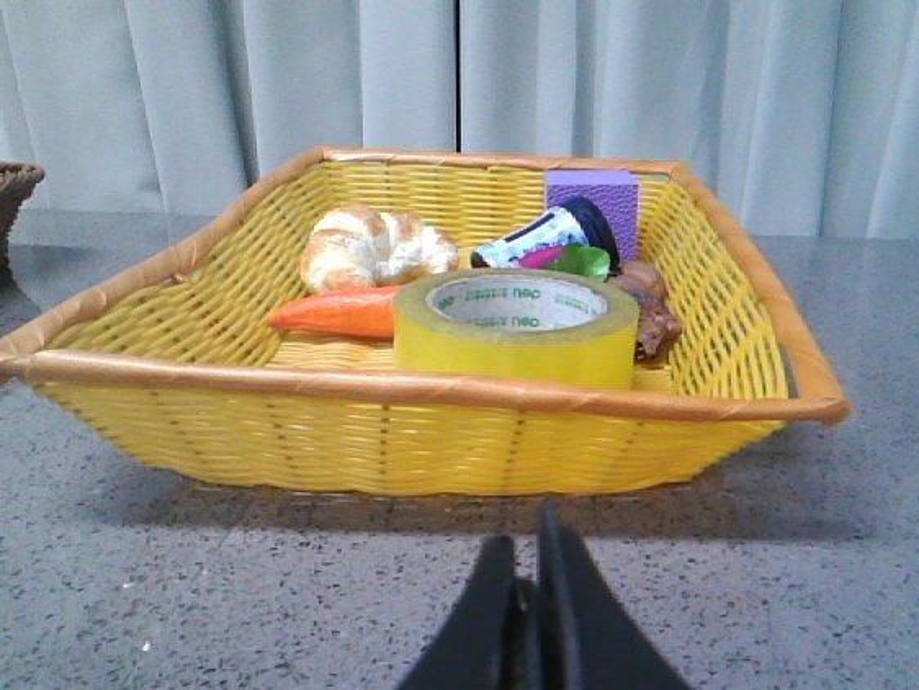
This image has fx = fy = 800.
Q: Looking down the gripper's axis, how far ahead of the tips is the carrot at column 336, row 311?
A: 0.319 m.
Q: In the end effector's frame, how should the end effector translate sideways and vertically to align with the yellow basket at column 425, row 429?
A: 0.036 m left, then 0.045 m down.
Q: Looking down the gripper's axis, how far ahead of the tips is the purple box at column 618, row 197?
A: 0.430 m.
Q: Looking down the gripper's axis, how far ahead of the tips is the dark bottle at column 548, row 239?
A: 0.370 m.
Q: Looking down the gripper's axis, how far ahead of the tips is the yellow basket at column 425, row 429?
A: 0.157 m.
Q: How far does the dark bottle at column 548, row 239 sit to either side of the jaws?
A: 0.012 m right.
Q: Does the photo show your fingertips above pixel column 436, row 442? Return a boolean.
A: False.
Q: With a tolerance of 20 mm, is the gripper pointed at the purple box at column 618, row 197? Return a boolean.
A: False
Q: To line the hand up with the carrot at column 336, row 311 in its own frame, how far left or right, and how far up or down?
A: 0.103 m left, then 0.050 m down.
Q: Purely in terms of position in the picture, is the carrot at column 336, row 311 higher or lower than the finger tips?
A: Higher.
